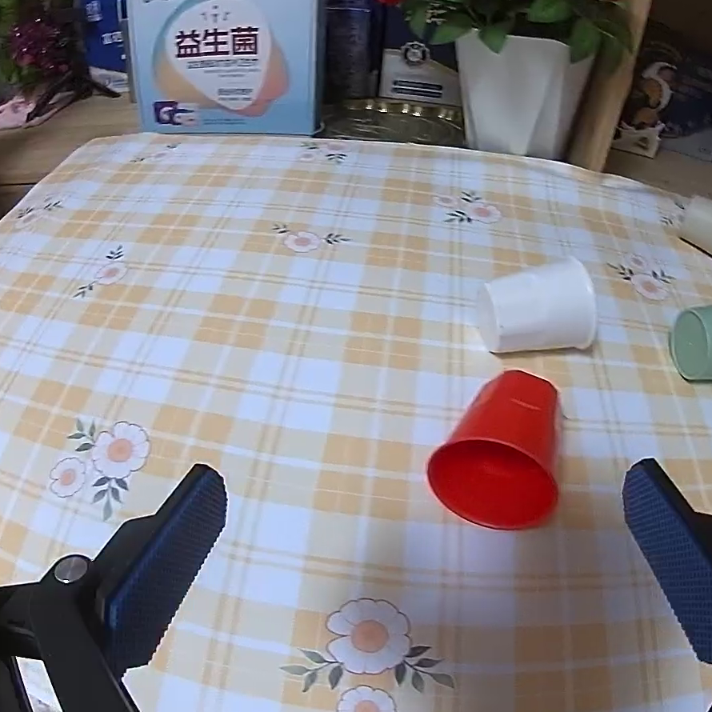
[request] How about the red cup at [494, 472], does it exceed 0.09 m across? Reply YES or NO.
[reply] NO.
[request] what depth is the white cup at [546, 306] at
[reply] Somewhere near 30.4 cm.
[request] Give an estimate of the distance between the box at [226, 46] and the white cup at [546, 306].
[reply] Straight line: 53.4 cm.
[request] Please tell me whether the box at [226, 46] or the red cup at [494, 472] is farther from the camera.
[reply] the box
